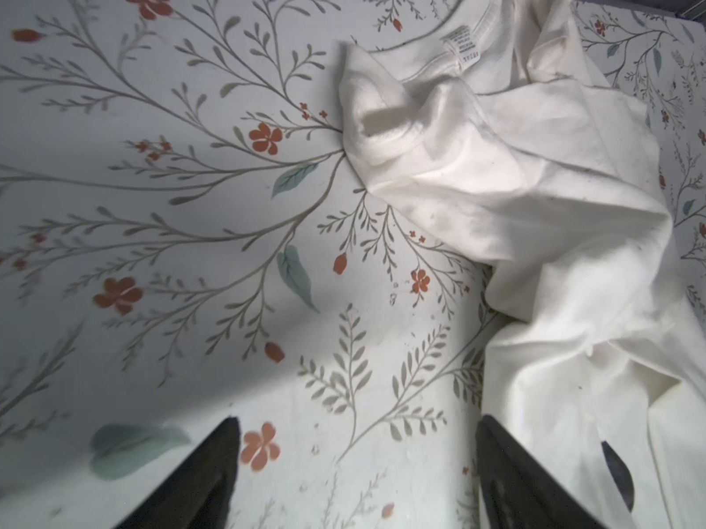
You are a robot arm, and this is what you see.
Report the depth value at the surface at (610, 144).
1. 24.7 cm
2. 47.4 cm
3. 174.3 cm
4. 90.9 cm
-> 1.
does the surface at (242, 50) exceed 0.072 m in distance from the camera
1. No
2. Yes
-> 2.
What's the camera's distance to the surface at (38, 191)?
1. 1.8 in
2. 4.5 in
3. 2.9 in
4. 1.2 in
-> 2.
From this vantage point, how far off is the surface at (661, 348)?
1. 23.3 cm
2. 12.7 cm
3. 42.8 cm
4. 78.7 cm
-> 1.
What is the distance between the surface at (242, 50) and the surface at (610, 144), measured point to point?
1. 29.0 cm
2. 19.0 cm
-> 1.
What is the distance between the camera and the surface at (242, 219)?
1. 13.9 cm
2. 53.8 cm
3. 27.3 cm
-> 1.
